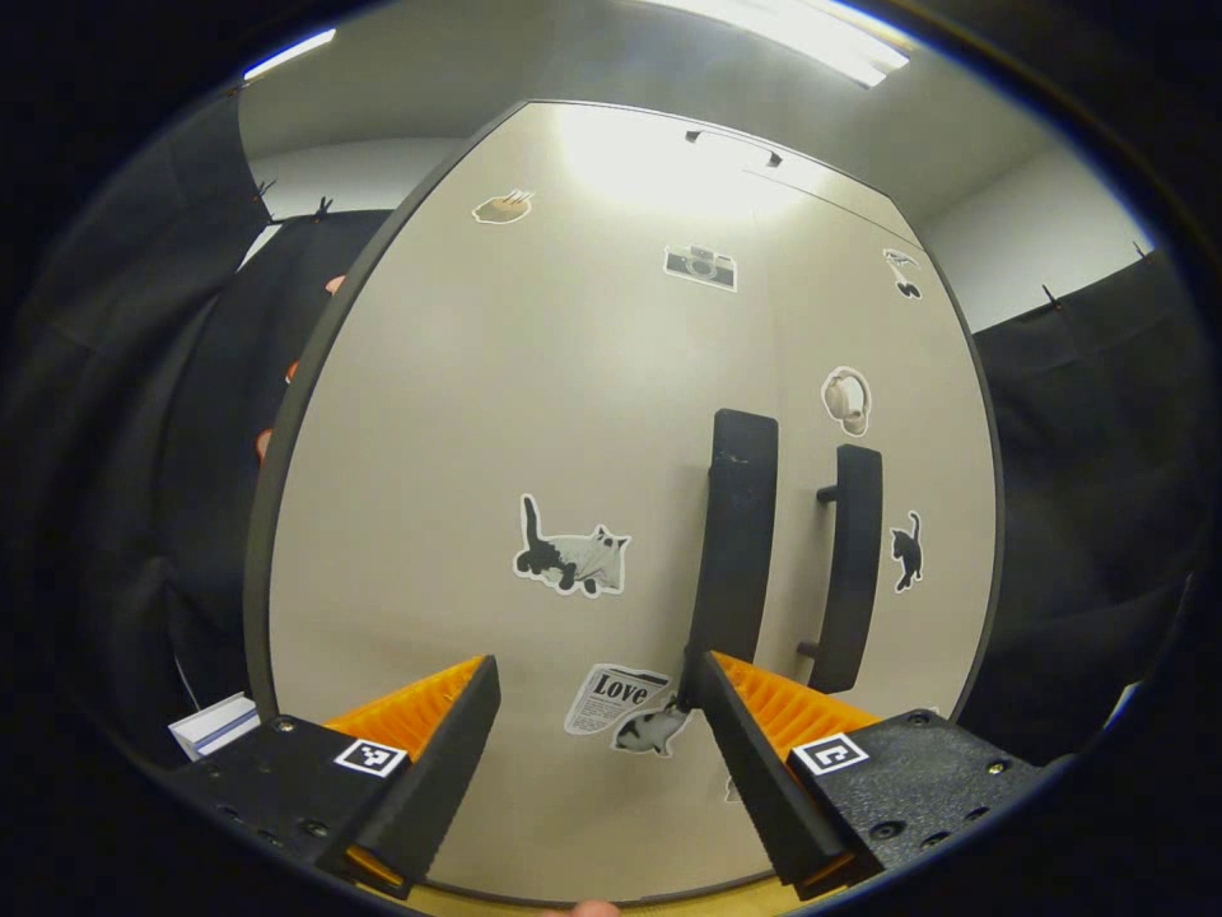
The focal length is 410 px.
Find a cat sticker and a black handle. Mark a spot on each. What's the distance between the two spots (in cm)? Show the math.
Cat sticker: pixel (573, 562), depth ≈ 16.6 cm
Black handle: pixel (732, 504), depth ≈ 14.9 cm
Difference in the image plane ≈ 6.8 cm
Depth difference = 16.6 - 14.9 = 1.7 cm
Total distance = √(difference in the image plane² + depth difference²) = √(6.8² + 1.7²) = 7.0 cm
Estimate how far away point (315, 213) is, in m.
0.676
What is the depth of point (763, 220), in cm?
24.2
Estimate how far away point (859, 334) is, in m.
0.222
